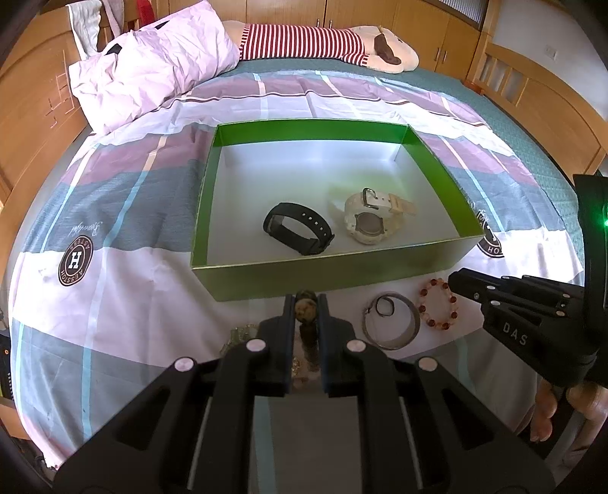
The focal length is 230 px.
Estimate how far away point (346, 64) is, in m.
0.759
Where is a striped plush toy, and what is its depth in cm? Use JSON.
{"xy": [376, 48], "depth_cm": 70.2}
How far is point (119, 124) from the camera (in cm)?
38.3
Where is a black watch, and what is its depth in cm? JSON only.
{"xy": [304, 215], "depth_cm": 21.1}
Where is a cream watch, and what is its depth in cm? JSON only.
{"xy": [372, 215], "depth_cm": 26.3}
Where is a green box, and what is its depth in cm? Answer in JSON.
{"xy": [326, 271], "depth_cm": 18.7}
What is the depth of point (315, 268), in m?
0.177
